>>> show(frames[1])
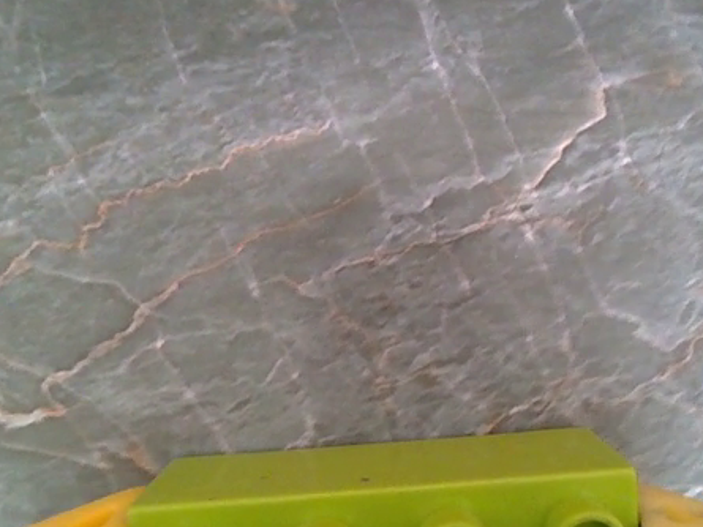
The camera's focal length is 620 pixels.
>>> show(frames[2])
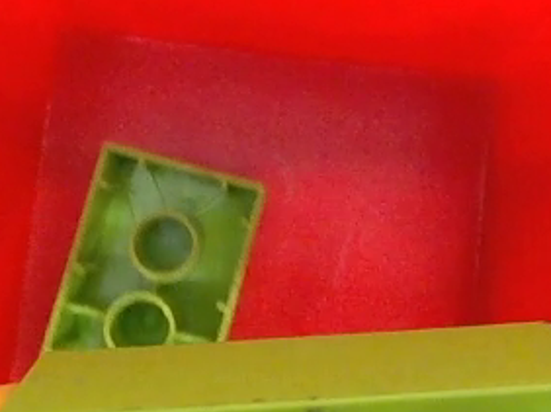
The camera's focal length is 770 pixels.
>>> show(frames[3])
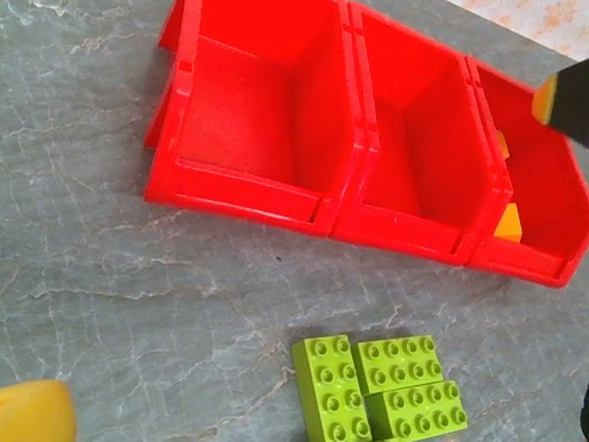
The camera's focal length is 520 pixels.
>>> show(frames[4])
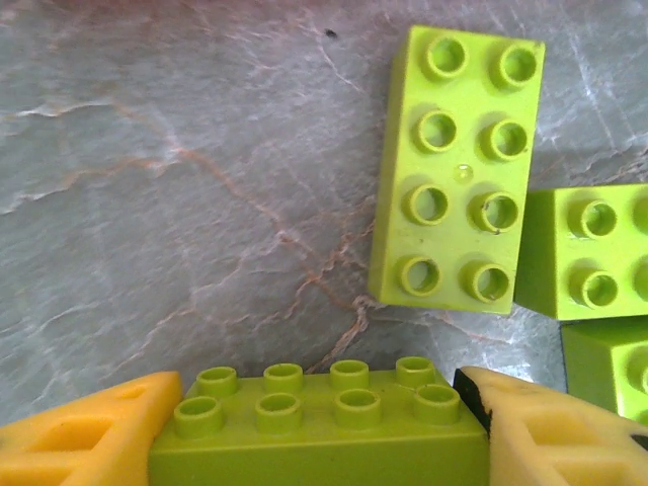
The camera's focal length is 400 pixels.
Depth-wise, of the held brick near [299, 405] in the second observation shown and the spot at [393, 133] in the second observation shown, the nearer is the held brick near [299, 405] in the second observation shown.
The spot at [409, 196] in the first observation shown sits 94 mm from the camera.
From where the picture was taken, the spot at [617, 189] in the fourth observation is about 92 mm away.
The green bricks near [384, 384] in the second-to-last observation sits 321 mm from the camera.
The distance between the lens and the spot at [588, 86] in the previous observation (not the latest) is 308 mm.
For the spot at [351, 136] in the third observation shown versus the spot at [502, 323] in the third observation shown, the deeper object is the spot at [502, 323] in the third observation shown.
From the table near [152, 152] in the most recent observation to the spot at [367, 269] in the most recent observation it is 66 mm.
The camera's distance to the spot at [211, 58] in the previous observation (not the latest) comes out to 398 mm.
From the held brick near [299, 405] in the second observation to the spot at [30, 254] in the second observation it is 103 mm.
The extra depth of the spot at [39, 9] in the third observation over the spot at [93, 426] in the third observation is 92 mm.
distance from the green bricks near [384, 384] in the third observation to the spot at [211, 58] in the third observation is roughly 266 mm
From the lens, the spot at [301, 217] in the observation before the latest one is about 331 mm away.
